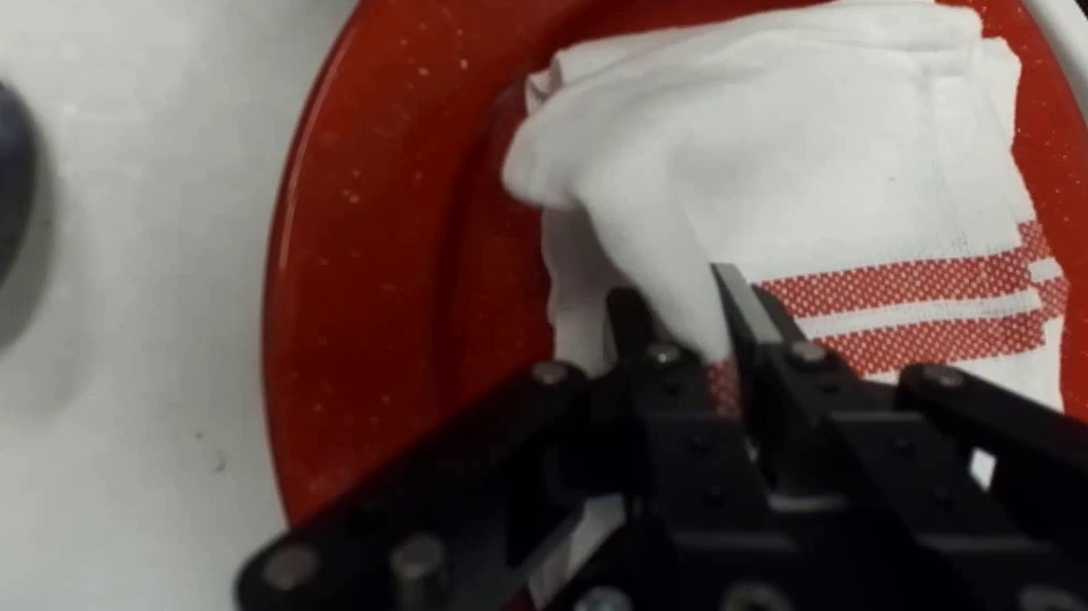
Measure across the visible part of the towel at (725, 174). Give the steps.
Physical size ≈ 12.6 cm
Opposite edges: (505, 158), (1029, 197)
Apparent size = √((1029 − 505)² + (197 − 158)²) = 525 px
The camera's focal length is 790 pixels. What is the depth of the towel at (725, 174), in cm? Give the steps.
Depth = focal length × physical size / apparent size = 790 × 12.6 / 525 = 19.0 cm
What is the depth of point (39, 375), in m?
0.155
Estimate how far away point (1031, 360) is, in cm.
17.8
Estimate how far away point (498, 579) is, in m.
0.104
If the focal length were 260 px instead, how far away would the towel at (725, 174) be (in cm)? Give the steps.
Depth = focal length × physical size / apparent size = 260 × 12.6 / 525 = 6.2 cm
